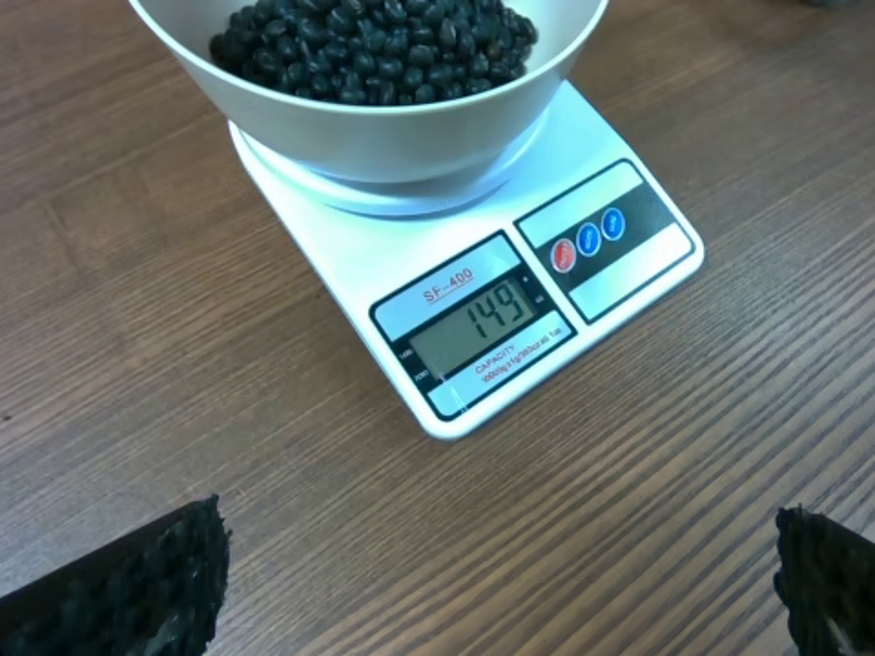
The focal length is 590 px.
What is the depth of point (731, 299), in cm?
28.3
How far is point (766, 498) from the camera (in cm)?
25.1
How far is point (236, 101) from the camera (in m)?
0.175
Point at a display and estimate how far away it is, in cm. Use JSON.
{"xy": [474, 327], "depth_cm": 24.0}
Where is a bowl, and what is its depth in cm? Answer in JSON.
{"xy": [365, 144], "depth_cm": 18.6}
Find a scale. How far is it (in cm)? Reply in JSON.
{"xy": [487, 266], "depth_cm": 24.8}
